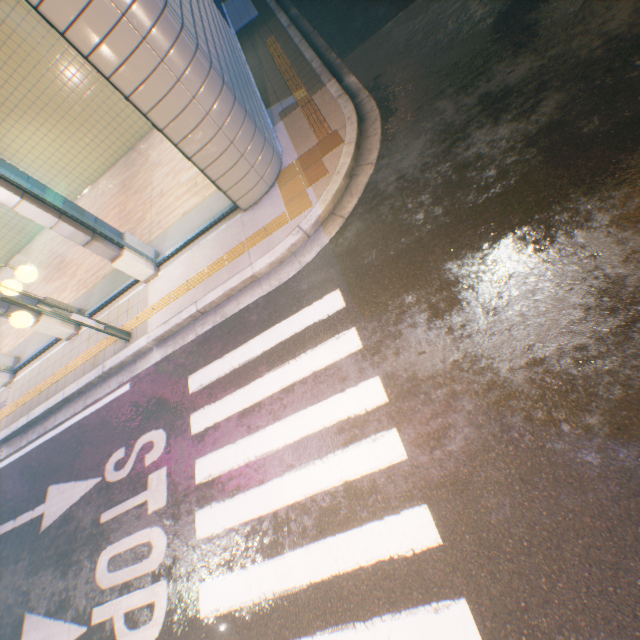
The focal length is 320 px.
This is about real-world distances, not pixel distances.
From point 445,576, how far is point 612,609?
1.20 metres

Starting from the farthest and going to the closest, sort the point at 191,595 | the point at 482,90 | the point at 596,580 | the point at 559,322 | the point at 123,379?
1. the point at 123,379
2. the point at 482,90
3. the point at 191,595
4. the point at 559,322
5. the point at 596,580

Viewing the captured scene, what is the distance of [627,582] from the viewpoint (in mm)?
2445

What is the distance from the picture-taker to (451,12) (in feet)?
20.3

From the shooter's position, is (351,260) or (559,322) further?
(351,260)

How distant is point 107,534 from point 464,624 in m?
5.41

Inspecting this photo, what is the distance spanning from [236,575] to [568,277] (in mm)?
5189

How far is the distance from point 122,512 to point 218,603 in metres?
2.45

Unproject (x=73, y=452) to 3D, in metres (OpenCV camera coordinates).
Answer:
(-5.08, 2.73, 6.59)

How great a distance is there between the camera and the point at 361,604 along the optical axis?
3207 millimetres

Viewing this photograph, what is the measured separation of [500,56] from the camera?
5.14 meters

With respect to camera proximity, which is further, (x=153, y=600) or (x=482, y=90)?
(x=482, y=90)

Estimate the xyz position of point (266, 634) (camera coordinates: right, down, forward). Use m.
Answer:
(-0.59, 3.46, 3.52)

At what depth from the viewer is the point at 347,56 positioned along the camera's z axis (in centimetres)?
743

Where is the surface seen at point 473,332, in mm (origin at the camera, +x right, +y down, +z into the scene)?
(1774, 144, 3697)

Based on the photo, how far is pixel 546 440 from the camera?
3004mm

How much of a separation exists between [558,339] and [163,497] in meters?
5.76

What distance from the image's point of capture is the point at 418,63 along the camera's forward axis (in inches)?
239

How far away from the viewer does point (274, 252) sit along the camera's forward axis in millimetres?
5637

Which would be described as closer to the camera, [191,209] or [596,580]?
[596,580]

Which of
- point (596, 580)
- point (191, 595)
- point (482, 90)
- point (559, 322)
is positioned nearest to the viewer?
point (596, 580)

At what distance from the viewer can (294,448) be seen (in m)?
4.22

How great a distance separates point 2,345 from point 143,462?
9.05m
